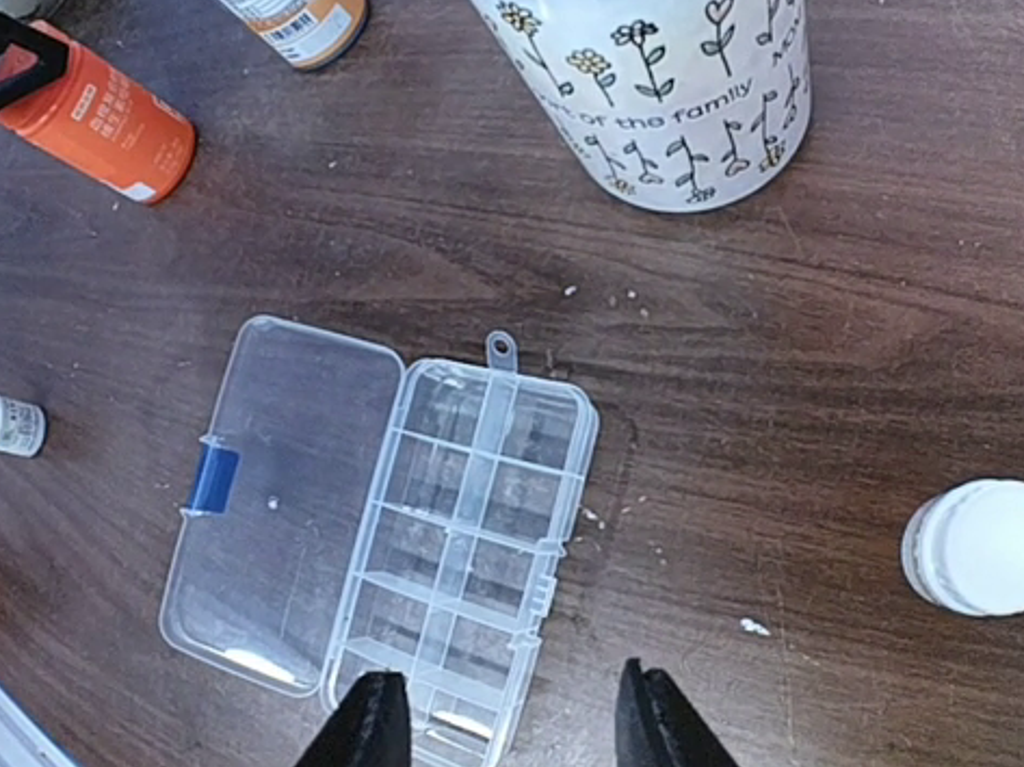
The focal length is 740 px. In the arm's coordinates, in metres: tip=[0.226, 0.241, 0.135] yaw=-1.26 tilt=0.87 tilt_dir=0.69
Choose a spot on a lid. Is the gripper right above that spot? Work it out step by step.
Lid: pixel (382, 516)
Going straight down, the gripper lands at: (682, 636)
Gap right in the image ≈ -0.102 m
Gap up in the image ≈ 0.042 m
Image right, in the arm's axes = (cos(yaw), sin(yaw)) = (cos(-1.26), sin(-1.26)) = (0.306, -0.952)
Image up, in the arm's axes = (-sin(yaw), cos(yaw)) = (0.952, 0.306)
Move = gap right * image right + gap up * image up = -0.102 * (0.306, -0.952) + 0.042 * (0.952, 0.306) = (0.009, 0.110) m
Target = tip + move = (0.226, 0.241) + (0.009, 0.110) = (0.235, 0.351) m
Distance to move = sqrt(0.009^2 + 0.110^2) = 0.110 m
Lined up (within 0.02 m)? 0.110 >= 0.02, so no
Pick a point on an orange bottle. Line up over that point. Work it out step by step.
Orange bottle: pixel (92, 120)
Going straight down, the gripper lands at: (682, 636)
Gap right in the image ≈ -0.233 m
Gap up in the image ≈ 0.213 m
Image right, in the arm's axes = (cos(yaw), sin(yaw)) = (cos(-1.26), sin(-1.26)) = (0.306, -0.952)
Image up, in the arm's axes = (-sin(yaw), cos(yaw)) = (0.952, 0.306)
Move = gap right * image right + gap up * image up = -0.233 * (0.306, -0.952) + 0.213 * (0.952, 0.306) = (0.131, 0.287) m
Target = tip + move = (0.226, 0.241) + (0.131, 0.287) = (0.357, 0.528) m
Distance to move = sqrt(0.131^2 + 0.287^2) = 0.315 m
Lined up already (within 0.02 m)? 0.315 >= 0.02, so no
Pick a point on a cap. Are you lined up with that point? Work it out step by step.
Cap: pixel (981, 544)
Going straight down, the gripper lands at: (682, 636)
Gap right in the image ≈ 0.079 m
Gap up in the image ≈ 0.016 m
Image right, in the arm's axes = (cos(yaw), sin(yaw)) = (cos(-1.26), sin(-1.26)) = (0.306, -0.952)
Image up, in the arm's axes = (-sin(yaw), cos(yaw)) = (0.952, 0.306)
Move = gap right * image right + gap up * image up = 0.079 * (0.306, -0.952) + 0.016 * (0.952, 0.306) = (0.039, -0.070) m
Target = tip + move = (0.226, 0.241) + (0.039, -0.070) = (0.265, 0.171) m
Distance to move = sqrt(0.039^2 + (-0.070)^2) = 0.080 m
Lined up (within 0.02 m)? 0.080 >= 0.02, so no
